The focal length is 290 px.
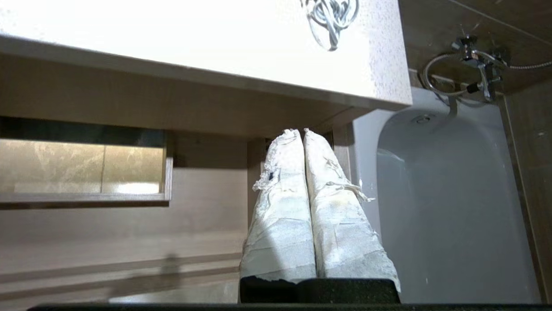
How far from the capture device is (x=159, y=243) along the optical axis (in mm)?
708

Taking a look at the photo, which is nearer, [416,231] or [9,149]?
[9,149]

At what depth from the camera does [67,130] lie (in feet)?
2.097

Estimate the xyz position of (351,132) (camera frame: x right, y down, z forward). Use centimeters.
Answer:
(18.1, -5.6, 69.4)

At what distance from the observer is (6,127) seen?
59.5cm

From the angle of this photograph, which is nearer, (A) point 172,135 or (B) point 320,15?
(B) point 320,15

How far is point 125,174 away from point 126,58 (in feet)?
1.431

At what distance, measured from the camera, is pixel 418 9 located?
68.9cm

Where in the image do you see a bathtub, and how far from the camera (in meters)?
[446,197], 1.148 meters

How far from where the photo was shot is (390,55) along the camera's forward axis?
51.9 cm

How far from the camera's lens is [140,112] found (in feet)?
1.685

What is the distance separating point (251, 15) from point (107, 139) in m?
0.479

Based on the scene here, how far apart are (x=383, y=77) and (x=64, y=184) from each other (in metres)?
0.692

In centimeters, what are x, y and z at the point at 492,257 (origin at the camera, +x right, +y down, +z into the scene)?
(78.6, 37.2, 103.0)

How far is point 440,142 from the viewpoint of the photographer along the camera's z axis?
3.666ft

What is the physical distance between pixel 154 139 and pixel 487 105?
1.155 metres

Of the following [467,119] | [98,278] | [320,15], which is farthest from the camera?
[467,119]

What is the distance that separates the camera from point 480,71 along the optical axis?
0.793 meters
